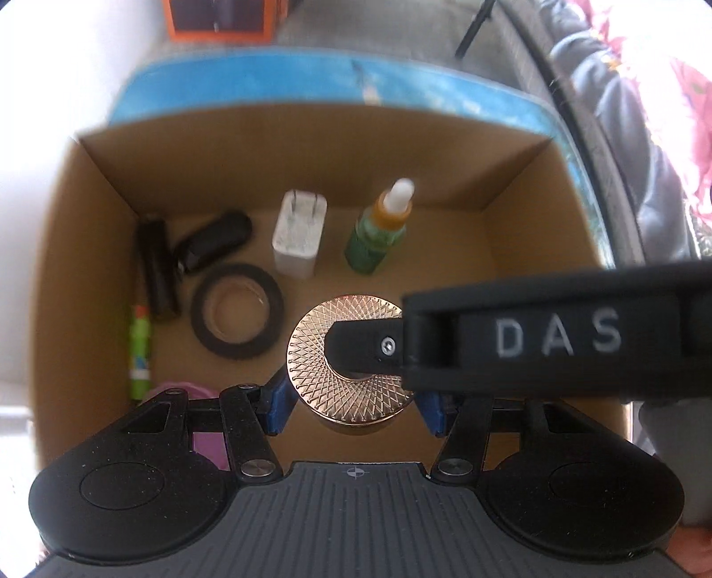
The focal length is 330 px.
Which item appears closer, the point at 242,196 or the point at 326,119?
the point at 326,119

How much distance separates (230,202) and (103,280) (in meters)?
0.10

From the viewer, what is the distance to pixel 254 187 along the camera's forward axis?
0.20 meters

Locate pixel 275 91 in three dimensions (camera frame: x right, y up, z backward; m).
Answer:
(-0.079, 0.193, -0.270)

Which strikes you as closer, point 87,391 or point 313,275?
point 87,391

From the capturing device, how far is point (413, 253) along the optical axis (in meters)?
0.25

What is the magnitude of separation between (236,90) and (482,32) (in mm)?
1537

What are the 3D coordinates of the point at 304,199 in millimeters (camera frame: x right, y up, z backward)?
(-32, 56, -190)

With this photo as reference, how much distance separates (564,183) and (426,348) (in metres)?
0.19

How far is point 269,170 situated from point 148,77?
245 mm

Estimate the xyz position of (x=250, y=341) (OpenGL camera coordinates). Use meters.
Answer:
(-0.067, -0.030, -0.199)

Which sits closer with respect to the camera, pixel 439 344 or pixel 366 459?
pixel 439 344

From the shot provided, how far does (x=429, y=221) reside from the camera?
0.26 metres

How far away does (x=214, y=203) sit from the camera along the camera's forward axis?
206 millimetres

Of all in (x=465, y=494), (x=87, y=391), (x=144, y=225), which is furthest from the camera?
(x=144, y=225)

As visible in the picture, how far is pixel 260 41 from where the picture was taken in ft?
2.81

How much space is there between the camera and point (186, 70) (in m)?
0.26

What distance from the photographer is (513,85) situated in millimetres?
1056

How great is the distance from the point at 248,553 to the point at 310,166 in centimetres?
19.1

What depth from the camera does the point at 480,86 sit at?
1.101ft

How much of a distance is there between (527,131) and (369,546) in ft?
0.71

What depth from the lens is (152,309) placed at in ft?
0.61

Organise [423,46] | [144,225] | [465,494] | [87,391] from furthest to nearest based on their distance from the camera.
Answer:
[423,46] > [144,225] > [87,391] > [465,494]
